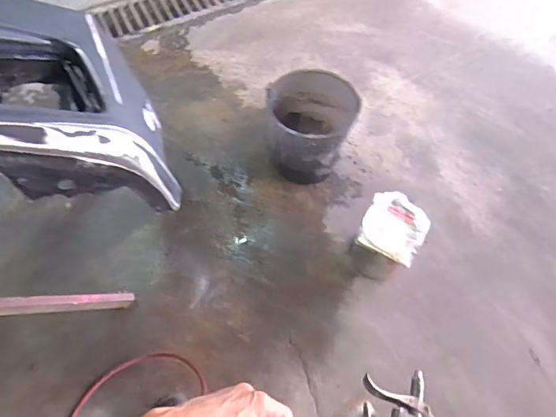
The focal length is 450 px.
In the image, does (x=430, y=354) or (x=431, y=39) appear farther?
(x=431, y=39)

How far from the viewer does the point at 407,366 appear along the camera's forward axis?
51.34 inches

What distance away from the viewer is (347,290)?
1439mm

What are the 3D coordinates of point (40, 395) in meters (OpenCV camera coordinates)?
(-0.671, 0.528, 1.238)

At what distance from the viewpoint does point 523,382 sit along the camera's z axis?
129.6 cm

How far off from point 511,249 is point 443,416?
0.63m

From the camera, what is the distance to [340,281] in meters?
1.46

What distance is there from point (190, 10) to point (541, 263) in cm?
186.0

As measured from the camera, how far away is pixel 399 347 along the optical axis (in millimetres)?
1344

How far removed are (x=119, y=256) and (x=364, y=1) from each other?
5.300 feet

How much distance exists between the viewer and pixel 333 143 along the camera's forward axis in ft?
4.69

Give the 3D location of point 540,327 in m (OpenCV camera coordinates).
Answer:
(0.780, 0.355, 1.371)

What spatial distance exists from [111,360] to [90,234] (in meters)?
0.41

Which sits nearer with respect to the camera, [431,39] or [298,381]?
[298,381]

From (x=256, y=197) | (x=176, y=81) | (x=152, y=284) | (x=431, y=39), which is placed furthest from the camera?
(x=431, y=39)

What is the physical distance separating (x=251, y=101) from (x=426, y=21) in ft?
3.19

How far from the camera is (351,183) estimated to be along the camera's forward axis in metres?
1.68

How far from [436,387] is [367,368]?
0.619 feet

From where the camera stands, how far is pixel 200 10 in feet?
7.19

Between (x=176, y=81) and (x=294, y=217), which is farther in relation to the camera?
(x=176, y=81)

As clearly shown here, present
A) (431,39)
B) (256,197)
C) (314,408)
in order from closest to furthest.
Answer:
(314,408), (256,197), (431,39)

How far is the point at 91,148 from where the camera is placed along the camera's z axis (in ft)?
2.48

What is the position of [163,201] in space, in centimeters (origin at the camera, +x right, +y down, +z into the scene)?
(-24.8, -1.6, 95.7)
